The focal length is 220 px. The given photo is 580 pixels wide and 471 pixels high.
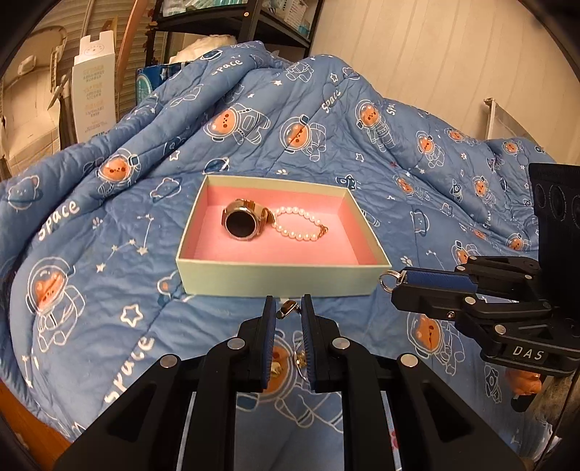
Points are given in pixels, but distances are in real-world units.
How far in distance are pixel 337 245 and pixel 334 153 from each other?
246 millimetres

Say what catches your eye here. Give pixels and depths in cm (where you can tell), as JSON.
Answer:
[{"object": "pearl bracelet", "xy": [299, 224]}, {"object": "gold watch", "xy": [241, 221], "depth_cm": 24.6}, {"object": "silver ring", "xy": [387, 280]}]

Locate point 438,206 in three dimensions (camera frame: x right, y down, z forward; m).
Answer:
(0.388, -0.097, 0.479)

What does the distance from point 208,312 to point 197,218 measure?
106 millimetres

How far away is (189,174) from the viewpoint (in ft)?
1.082

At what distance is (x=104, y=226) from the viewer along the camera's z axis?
0.209 meters

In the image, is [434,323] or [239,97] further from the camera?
[239,97]

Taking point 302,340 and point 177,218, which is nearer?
point 302,340

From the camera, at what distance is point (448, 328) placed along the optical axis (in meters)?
0.224

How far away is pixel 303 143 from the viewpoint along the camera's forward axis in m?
0.401

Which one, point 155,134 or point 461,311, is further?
point 155,134

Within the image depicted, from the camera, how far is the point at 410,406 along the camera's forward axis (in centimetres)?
4.6

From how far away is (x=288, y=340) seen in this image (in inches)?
7.13

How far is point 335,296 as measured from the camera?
0.227m

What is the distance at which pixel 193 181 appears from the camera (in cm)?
32.1

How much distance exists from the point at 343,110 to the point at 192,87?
1.077 feet

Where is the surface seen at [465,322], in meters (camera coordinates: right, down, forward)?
(0.094, 0.042, 0.086)
